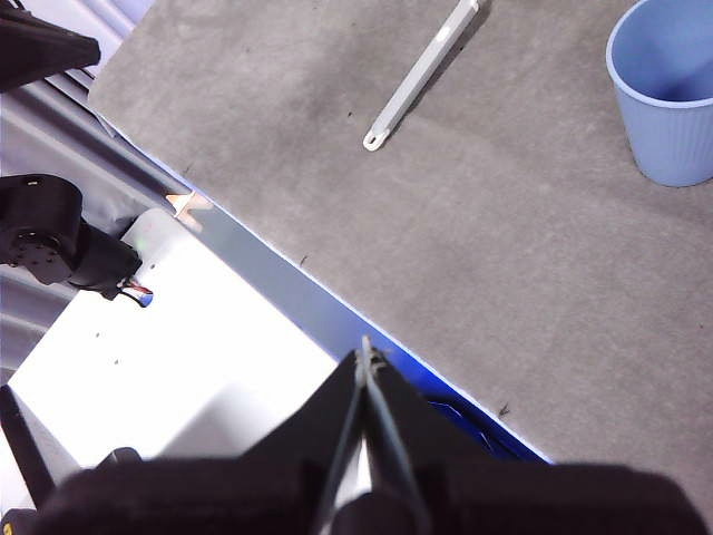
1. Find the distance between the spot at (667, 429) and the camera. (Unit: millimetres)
292 millimetres.
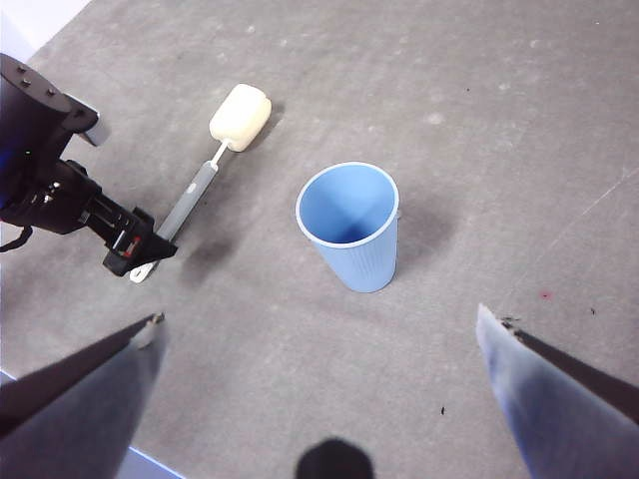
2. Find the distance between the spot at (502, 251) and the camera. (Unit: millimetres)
417 millimetres.
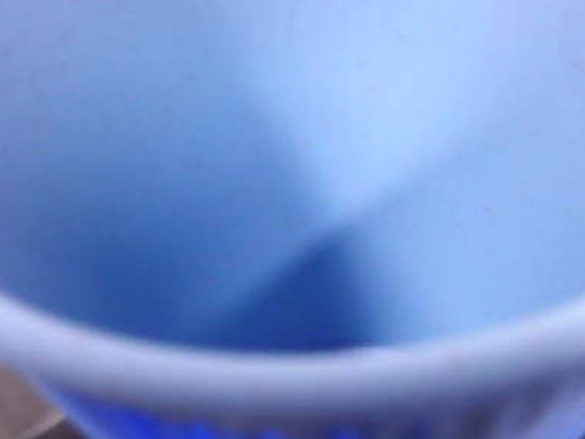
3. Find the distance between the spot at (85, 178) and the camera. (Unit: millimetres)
97 millimetres.
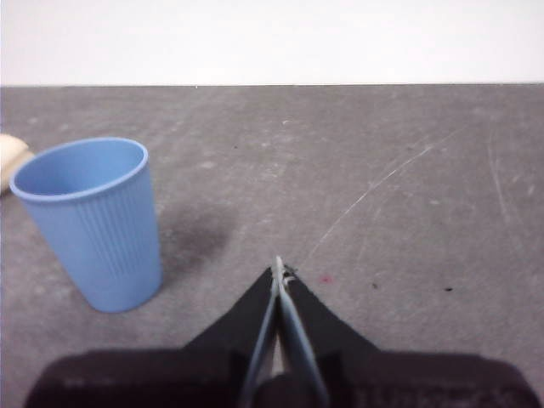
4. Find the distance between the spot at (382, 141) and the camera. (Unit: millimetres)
502 millimetres.
